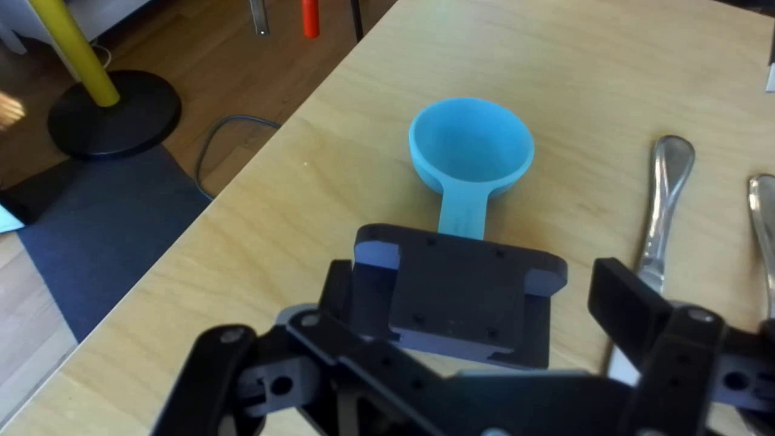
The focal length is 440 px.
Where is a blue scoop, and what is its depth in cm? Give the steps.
Pixel: (473, 138)
Edges: (409, 129), (501, 189)
Apparent size = √((501 - 409)² + (189 - 129)²) = 110 px
Real size ≈ 6.0 cm
Distance = focal length × real size / apparent size = 440 × 6.0 / 110 = 24.0 cm
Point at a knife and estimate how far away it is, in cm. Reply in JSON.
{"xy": [660, 218], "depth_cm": 26.3}
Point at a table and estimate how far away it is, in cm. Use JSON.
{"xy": [581, 67], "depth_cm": 34.2}
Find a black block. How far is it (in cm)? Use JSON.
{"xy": [458, 290], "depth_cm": 18.3}
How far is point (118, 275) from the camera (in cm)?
102.9
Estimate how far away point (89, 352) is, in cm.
20.7
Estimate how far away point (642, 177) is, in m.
0.28
